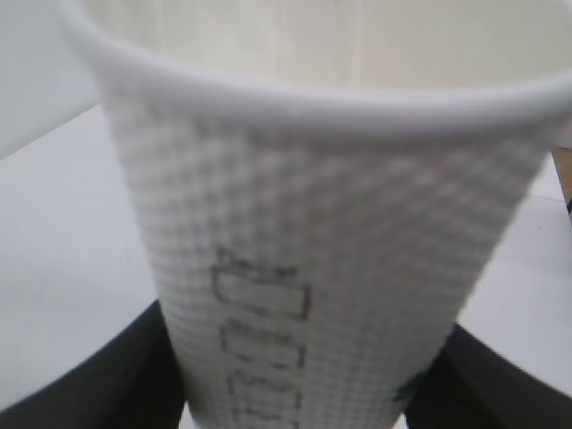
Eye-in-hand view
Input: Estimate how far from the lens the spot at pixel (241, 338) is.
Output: 69 millimeters
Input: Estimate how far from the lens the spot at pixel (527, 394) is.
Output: 72 millimeters
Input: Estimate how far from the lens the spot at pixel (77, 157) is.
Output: 504 millimeters
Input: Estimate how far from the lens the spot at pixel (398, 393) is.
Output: 85 millimeters
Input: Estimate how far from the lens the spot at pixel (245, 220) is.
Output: 56 millimeters
